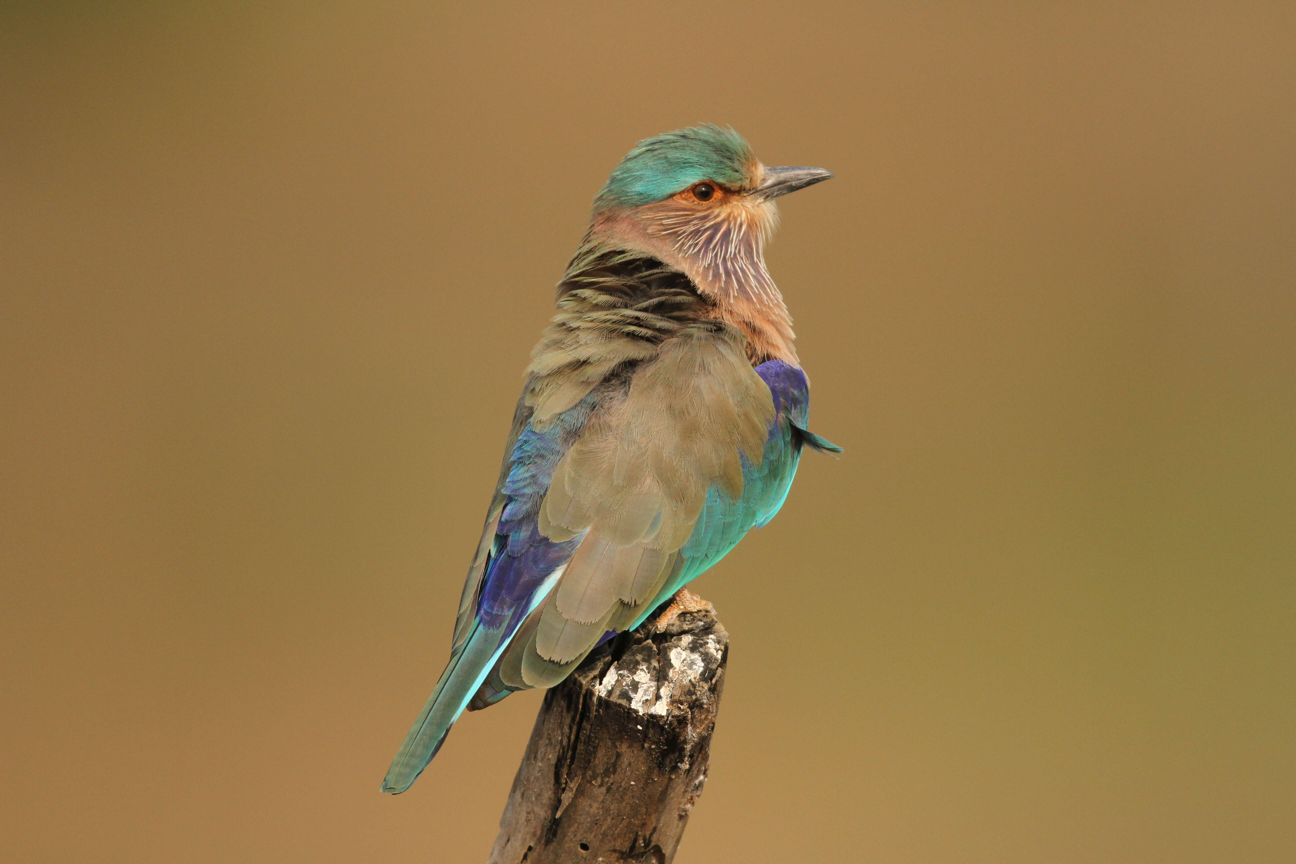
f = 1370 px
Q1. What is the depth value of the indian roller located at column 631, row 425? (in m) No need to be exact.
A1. 0.48 metres

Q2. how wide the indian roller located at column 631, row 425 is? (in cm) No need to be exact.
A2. 10 centimetres

